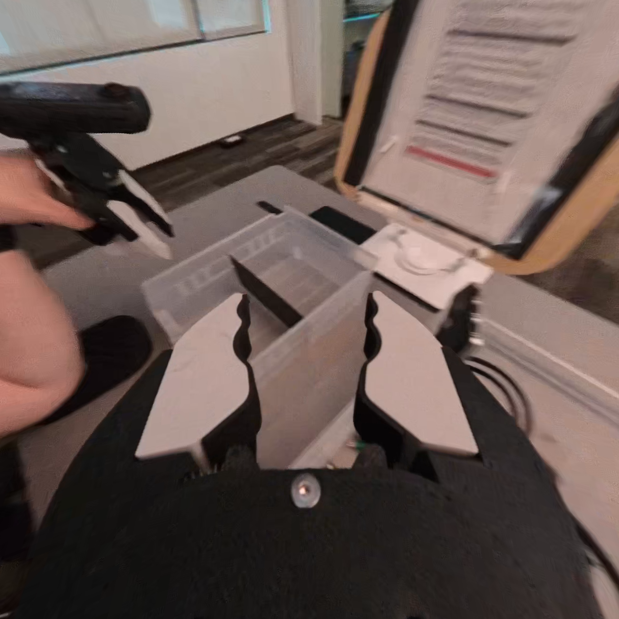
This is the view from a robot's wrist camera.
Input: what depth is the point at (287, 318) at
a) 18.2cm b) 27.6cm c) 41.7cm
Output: c)
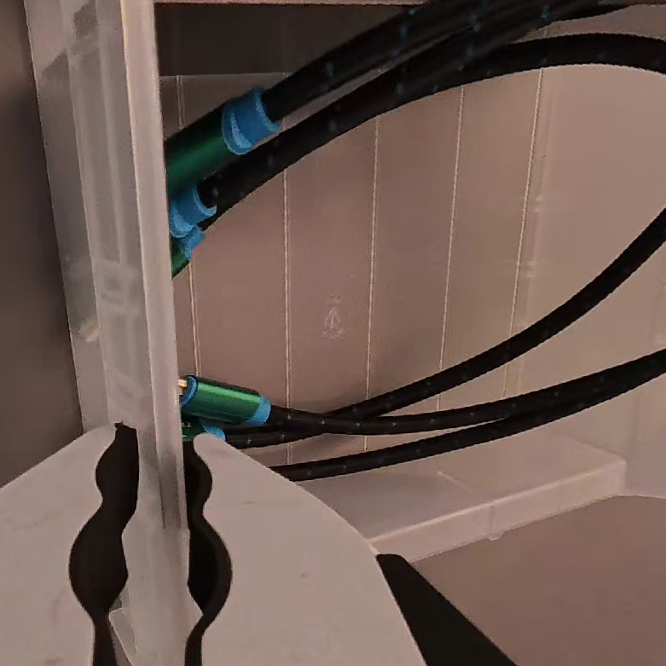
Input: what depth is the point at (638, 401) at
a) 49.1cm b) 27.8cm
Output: b)
